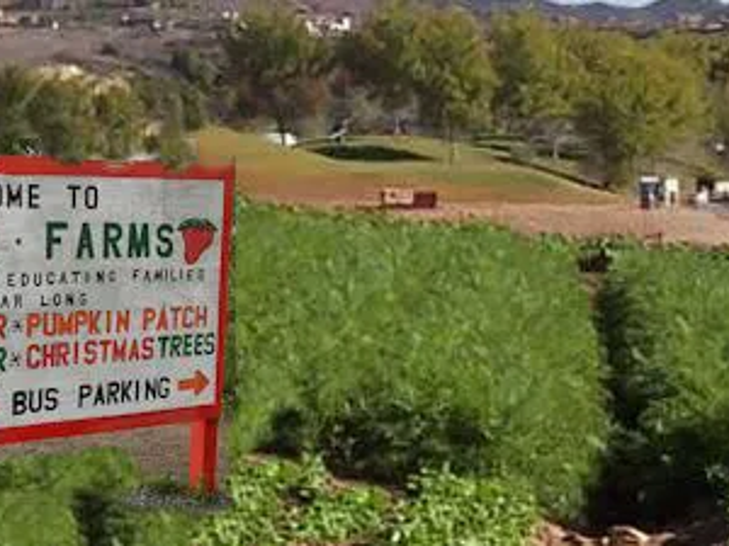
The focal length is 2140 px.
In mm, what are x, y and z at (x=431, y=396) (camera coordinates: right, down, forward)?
(310, 575, 9932)

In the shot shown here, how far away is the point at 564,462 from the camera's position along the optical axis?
9871 mm

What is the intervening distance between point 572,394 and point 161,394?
3.73 m

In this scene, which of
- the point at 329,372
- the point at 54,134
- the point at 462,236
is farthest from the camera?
the point at 54,134

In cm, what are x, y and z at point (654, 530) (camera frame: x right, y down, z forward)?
(134, 119, 983)

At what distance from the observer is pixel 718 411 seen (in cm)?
1003

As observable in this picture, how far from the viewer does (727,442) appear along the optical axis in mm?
9844

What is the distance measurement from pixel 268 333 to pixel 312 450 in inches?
91.0

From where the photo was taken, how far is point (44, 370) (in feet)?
24.0

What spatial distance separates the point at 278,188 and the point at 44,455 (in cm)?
5831

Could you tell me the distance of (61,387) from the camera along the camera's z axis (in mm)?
7402

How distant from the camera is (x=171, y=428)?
824 centimetres

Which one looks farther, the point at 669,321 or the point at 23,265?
the point at 669,321

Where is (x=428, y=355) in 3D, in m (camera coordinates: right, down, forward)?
(0.33, 0.43, 11.06)

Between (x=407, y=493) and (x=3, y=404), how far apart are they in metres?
2.58

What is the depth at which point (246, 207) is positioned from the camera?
23339mm

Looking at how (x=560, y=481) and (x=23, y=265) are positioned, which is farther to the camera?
(x=560, y=481)

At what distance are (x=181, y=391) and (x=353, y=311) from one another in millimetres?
5279

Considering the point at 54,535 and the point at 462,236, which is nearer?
the point at 54,535

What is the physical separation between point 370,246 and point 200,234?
10.8 m

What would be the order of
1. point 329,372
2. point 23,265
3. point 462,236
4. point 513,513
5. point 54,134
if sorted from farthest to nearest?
point 54,134 → point 462,236 → point 329,372 → point 513,513 → point 23,265

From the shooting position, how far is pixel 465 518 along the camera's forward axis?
882 cm

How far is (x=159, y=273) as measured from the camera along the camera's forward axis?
771 centimetres
